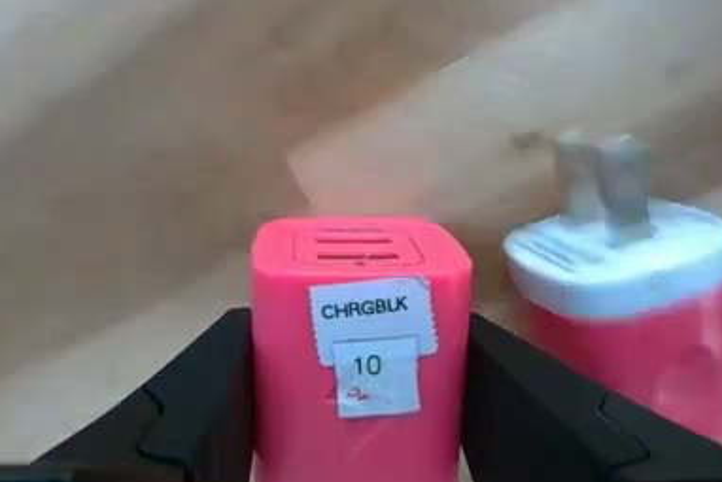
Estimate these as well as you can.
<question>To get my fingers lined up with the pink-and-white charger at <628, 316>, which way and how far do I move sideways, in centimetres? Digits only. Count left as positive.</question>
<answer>-4</answer>
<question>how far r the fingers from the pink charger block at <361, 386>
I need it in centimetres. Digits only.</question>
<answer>2</answer>
